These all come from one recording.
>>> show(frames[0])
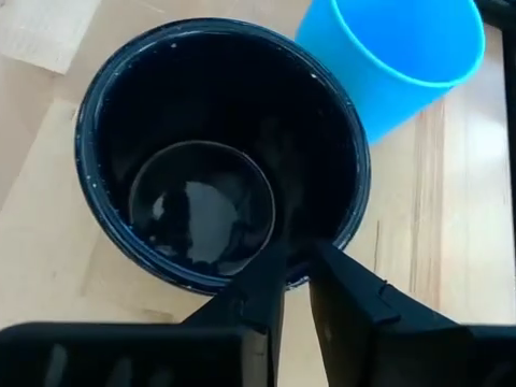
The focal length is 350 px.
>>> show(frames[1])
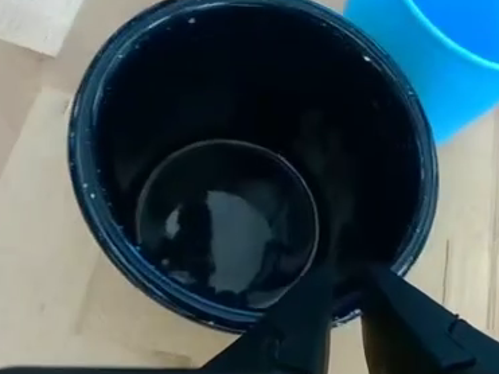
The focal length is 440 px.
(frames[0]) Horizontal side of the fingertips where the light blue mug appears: right
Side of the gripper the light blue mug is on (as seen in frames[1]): right
